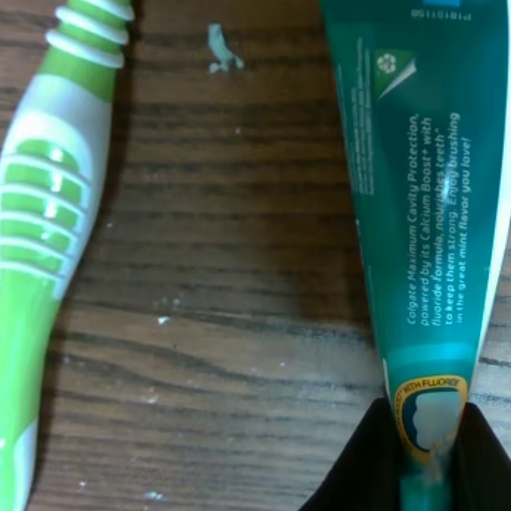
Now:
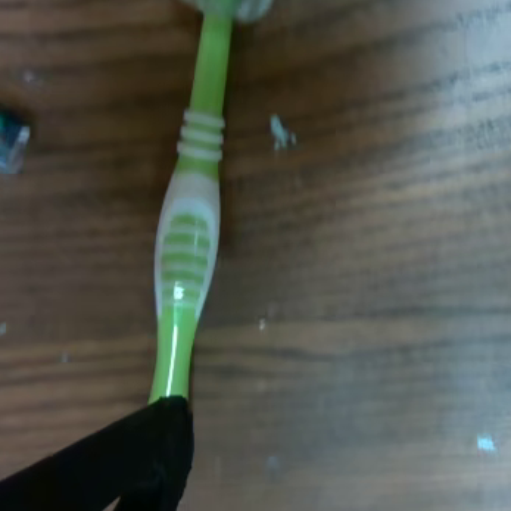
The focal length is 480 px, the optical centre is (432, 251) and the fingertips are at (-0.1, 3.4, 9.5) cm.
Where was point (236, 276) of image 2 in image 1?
[133, 245]
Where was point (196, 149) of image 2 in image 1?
[77, 43]
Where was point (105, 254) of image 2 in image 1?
out of view
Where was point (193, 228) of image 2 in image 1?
[50, 163]
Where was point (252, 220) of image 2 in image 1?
[164, 170]
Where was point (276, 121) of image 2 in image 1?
[215, 31]
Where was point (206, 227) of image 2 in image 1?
[76, 165]
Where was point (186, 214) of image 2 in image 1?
[42, 139]
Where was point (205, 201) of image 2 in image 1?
[79, 125]
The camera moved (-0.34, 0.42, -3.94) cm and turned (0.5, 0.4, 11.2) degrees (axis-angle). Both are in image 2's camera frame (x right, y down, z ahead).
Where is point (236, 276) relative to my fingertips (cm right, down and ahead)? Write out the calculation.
Same point in image 1: (133, 245)
Lens distortion: small
With the camera's turn undone = (133, 245) rotated by (-0.5, -0.4, -11.2) degrees = (133, 308)
Disparity in x = 133 - 236 = -103 px
Pixels from centre = 133 - 432 = -299 px
Depth = (focal length * move right - pixels from centre * move ahead) / disparity = (480 * (-0.34) - (-299) * (-3.94)) / (-103) = (-163.2 - 1178.06) / (-103) = -1341.26 / (-103) = 13.0 cm
Right of the camera = (x - centre x) * depth / focal length = (236 - 432) * 13.0 / 480 = -5.3 cm
Down from the camera = (y - centre y) * depth / focal length = (276 - 251) * 13.0 / 480 = 0.7 cm
From the fingertips = (right, down, depth) - fingertips = (-5.3, 0.7, 13.0) - (-0.1, 3.4, 9.5) = (-5.2, -2.7, 3.5) cm
Would closing now pinch that exact spot? no
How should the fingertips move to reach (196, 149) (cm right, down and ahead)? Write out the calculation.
Same point in image 1: (77, 43)
Lens distortion: small
With the camera's turn undone = (77, 43) rotated by (-0.5, -0.4, -11.2) degrees = (40, 120)
Disparity in x = 40 - 196 = -156 px
Pixels from centre = 40 - 432 = -392 px
Depth = (focal length * move right - pixels from centre * move ahead) / disparity = (480 * (-0.34) - (-392) * (-3.94)) / (-156) = (-163.2 - 1544.48) / (-156) = -1707.68 / (-156) = 10.9 cm
Right of the camera = (x - centre x) * depth / focal length = (196 - 432) * 10.9 / 480 = -5.4 cm
Down from the camera = (y - centre y) * depth / focal length = (149 - 251) * 10.9 / 480 = -2.3 cm
From the fingertips = (right, down, depth) - fingertips = (-5.4, -2.3, 10.9) - (-0.1, 3.4, 9.5) = (-5.3, -5.7, 1.4) cm
Would closing now pinch that exact spot? no
